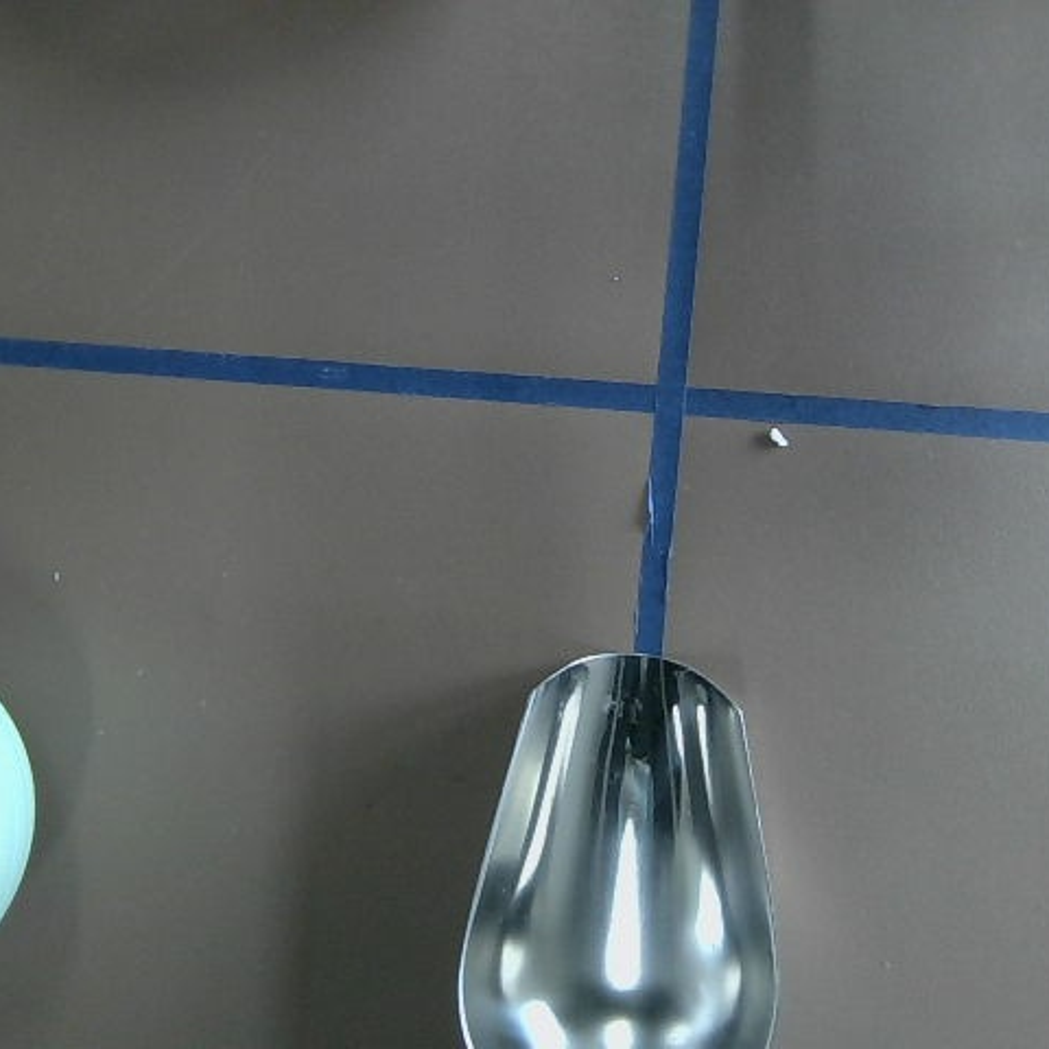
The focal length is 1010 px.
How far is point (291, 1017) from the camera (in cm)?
35.6
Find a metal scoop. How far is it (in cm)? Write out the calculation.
Position in the image: (621, 934)
Edge pixels: (486, 852), (763, 852)
Size in the image = 763 − 486 = 277 px
True size ≈ 9.2 cm
Distance from the camera = focal length × true size ÷ size in the image = 1010 × 9.2 ÷ 277 = 33.5 cm
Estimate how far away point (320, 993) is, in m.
0.355
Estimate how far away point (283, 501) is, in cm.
36.4
